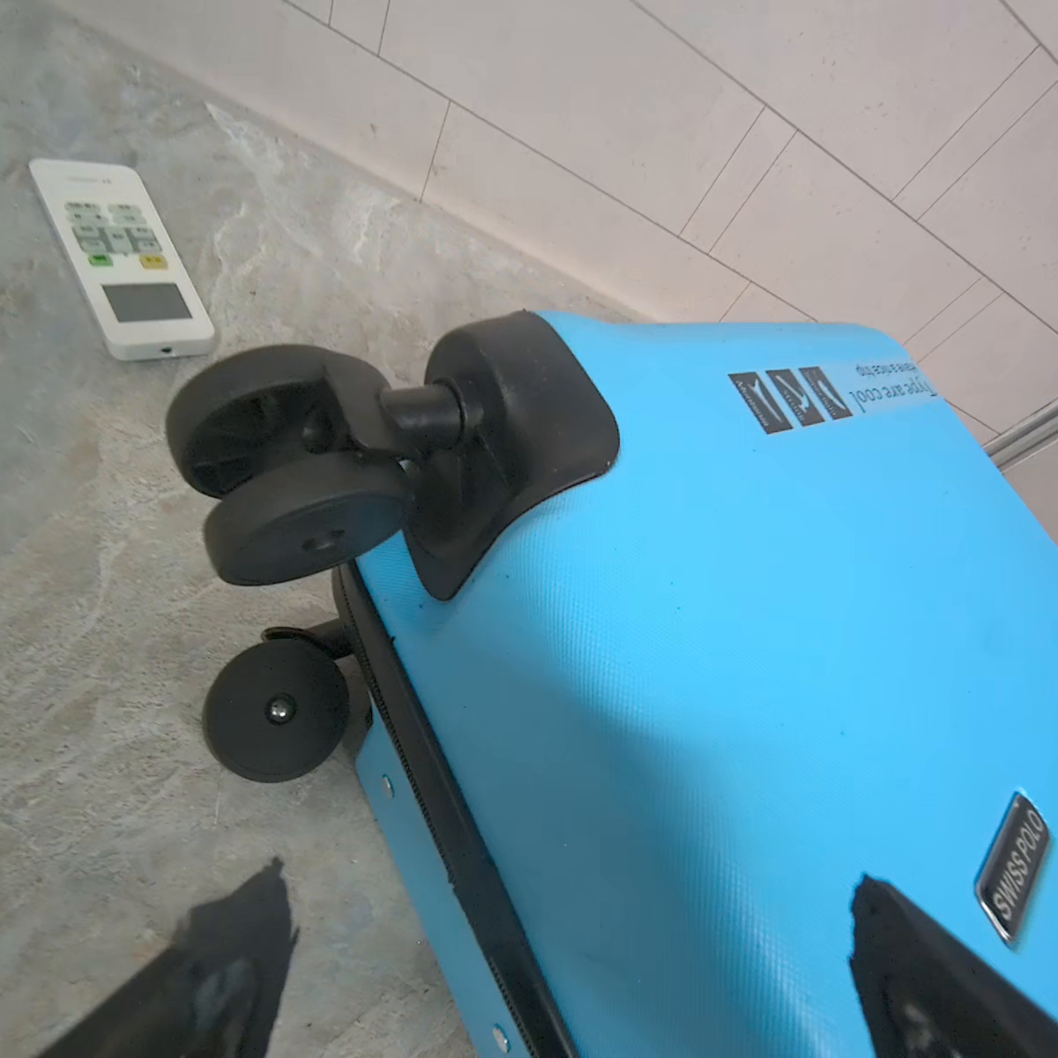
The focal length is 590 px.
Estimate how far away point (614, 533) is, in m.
0.160
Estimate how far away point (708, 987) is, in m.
0.137
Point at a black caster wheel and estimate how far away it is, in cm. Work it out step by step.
Position in the image: (273, 718)
Edge pixels: (228, 663), (324, 759)
Apparent size = √((324 − 228)² + (759 − 663)²) = 136 px
Real size ≈ 5.7 cm
Distance = focal length × real size ÷ apparent size = 590 × 5.7 ÷ 136 = 24.7 cm
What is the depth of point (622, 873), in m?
0.149
